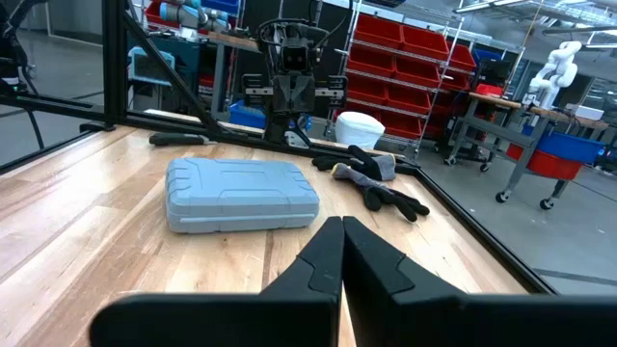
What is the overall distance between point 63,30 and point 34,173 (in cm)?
507.6

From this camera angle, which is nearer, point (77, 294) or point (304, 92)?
point (77, 294)

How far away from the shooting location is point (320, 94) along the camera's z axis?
56.6 centimetres

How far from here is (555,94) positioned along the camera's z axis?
114.24 inches

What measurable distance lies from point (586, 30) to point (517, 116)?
172.6 cm

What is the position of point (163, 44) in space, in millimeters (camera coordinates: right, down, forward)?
(-1046, -922, 2198)

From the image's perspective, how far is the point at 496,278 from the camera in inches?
16.62

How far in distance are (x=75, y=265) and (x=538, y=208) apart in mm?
3692

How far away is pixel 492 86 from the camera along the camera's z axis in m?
3.507

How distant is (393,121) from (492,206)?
4.091ft

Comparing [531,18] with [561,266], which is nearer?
[561,266]

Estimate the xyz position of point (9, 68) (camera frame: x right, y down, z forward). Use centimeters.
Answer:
(-63.2, -22.2, 64.9)

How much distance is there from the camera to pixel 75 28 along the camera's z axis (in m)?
4.127

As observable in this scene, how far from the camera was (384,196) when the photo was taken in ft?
1.835

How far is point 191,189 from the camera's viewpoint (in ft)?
1.194

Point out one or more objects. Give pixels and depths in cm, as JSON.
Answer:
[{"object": "case", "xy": [241, 196], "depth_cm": 37.9}]

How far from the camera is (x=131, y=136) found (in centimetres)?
60.3

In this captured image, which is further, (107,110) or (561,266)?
(561,266)
